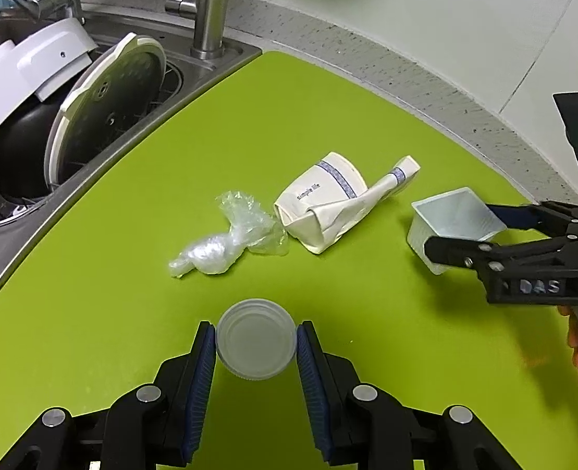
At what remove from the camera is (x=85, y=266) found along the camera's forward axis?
16.5 centimetres

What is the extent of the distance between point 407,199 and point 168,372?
0.245 m

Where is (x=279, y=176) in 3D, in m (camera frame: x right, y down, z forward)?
(-0.007, -0.045, 0.245)

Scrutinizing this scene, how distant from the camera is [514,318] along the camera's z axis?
0.775 feet

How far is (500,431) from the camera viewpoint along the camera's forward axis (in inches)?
6.85

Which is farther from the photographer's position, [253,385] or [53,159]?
[53,159]

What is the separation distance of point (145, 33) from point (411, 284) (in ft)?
1.462

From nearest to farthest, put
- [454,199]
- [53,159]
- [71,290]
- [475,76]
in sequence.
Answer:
[71,290] < [53,159] < [454,199] < [475,76]

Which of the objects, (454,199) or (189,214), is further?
(454,199)

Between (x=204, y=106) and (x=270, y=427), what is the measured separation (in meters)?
0.263

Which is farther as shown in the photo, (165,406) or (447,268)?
(447,268)

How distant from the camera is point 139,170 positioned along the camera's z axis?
214 mm

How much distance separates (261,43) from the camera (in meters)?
0.383

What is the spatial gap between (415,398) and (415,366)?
0.022 metres

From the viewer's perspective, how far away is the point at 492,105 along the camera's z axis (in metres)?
0.333

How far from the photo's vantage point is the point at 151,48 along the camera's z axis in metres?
0.229

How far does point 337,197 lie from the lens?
228mm

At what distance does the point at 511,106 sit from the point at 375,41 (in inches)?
7.67

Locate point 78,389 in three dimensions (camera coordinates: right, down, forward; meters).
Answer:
(-0.109, 0.081, 0.127)

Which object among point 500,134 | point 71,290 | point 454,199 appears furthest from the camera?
point 500,134

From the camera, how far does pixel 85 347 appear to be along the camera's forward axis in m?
0.141

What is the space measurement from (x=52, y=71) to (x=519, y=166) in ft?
1.821

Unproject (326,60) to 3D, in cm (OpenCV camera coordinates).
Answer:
(5.5, -23.5, 38.6)
